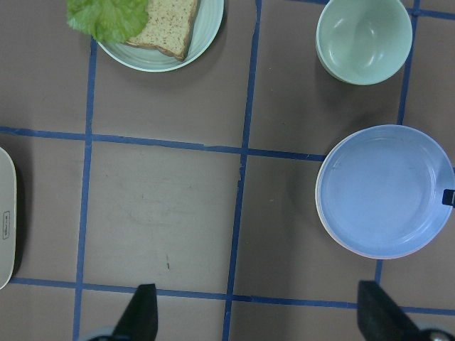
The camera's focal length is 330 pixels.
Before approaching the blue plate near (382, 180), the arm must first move 22.7 cm to the right and 0.2 cm up.
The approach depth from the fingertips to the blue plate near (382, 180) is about 36.4 cm.
